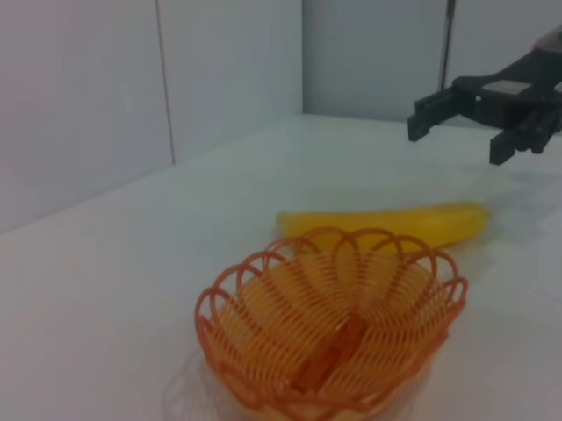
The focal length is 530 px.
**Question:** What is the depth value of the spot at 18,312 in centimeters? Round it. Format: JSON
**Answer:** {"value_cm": 38}

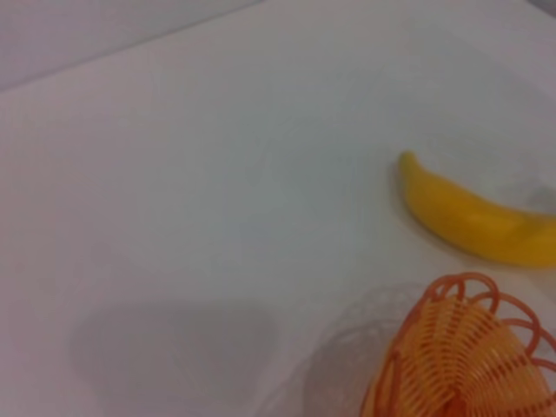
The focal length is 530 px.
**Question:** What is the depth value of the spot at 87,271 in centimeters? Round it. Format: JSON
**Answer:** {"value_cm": 30}

